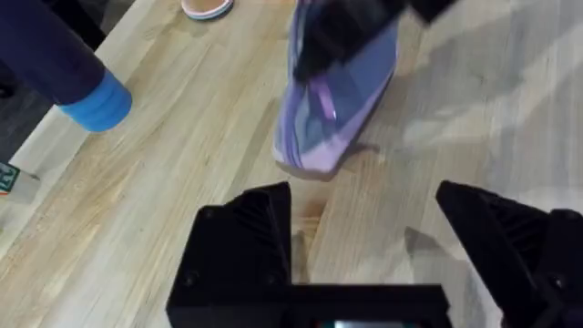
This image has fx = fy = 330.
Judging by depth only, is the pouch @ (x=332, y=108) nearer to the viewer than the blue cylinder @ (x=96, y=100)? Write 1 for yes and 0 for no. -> 1
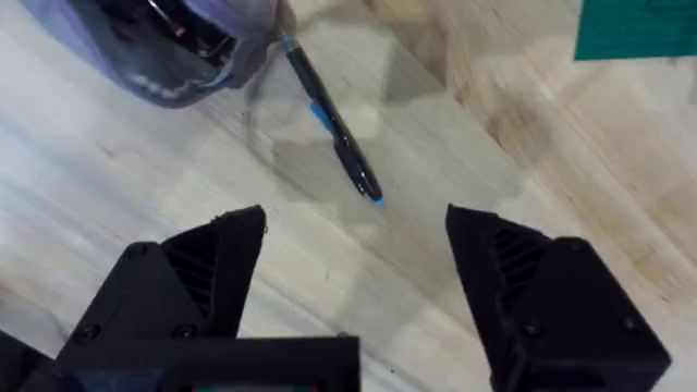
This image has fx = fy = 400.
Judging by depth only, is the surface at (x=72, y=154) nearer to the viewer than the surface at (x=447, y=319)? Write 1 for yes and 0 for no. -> 1
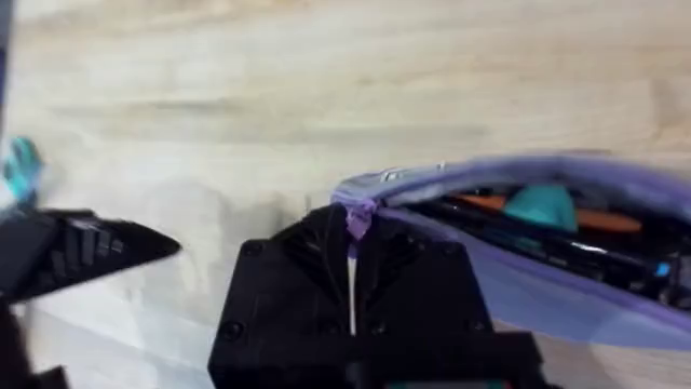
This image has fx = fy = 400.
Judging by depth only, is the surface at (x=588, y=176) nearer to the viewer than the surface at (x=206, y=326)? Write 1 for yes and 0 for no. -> 1
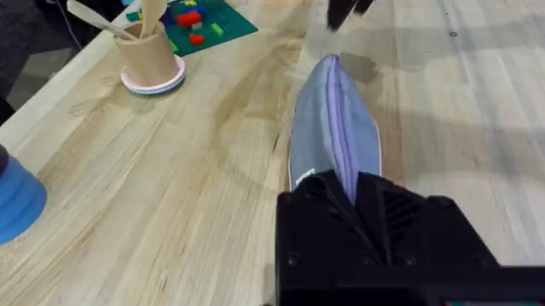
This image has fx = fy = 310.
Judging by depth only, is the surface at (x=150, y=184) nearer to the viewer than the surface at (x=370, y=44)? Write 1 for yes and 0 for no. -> 1
